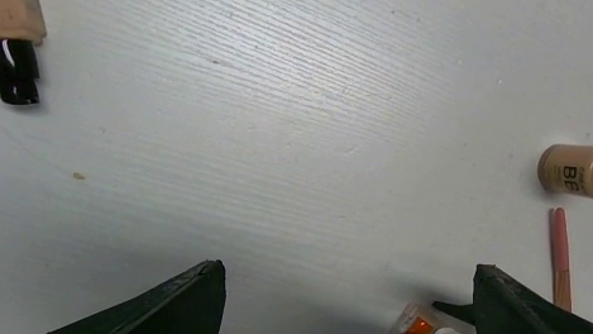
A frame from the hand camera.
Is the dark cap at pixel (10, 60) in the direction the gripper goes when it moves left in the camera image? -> Yes
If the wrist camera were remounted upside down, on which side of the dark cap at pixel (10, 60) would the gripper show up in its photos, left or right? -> Left
